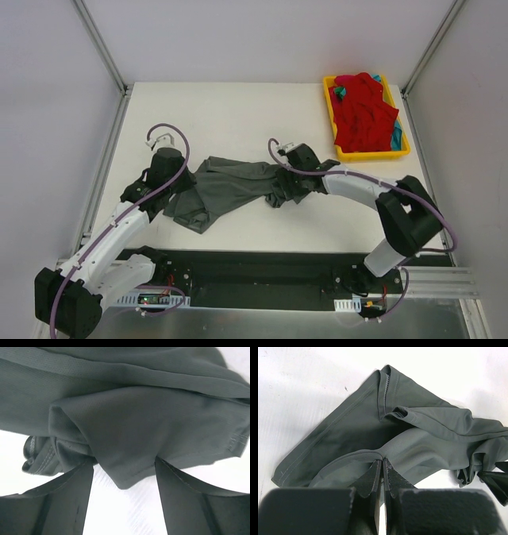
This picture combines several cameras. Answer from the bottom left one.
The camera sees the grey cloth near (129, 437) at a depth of 12.7 cm.
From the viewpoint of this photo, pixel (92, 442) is 12.0 cm away.
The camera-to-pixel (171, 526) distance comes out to 10.0 cm.
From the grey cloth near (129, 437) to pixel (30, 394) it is 8.7 cm.
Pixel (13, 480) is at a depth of 18.2 cm.
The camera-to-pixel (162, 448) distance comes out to 13.9 cm.
